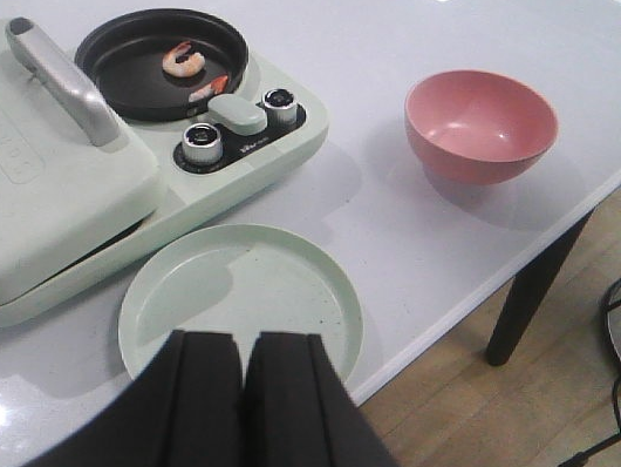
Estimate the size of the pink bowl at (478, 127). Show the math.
Real size: about 13.4 cm
Edge pixels: (405, 127), (557, 127)
Size in pixels = 557 - 405 = 152 px
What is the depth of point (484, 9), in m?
0.751
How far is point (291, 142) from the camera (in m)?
0.507
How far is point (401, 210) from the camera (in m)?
0.535
